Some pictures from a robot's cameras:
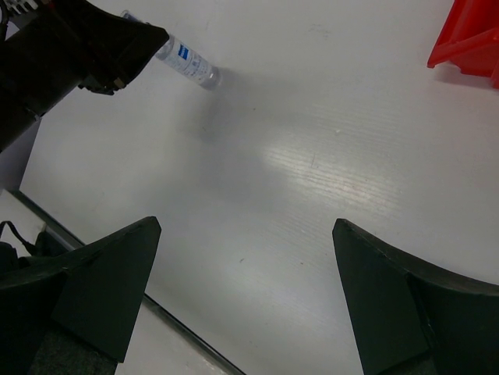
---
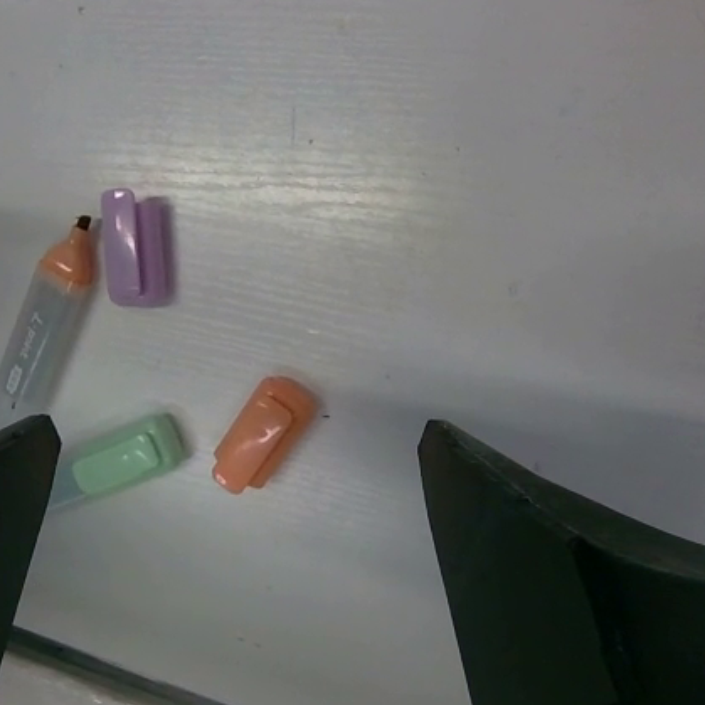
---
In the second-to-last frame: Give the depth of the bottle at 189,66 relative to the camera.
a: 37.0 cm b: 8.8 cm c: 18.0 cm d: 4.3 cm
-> a: 37.0 cm
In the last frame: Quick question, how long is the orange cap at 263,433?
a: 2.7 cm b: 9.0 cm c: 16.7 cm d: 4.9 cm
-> d: 4.9 cm
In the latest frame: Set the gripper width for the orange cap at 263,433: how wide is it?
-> 2.4 cm
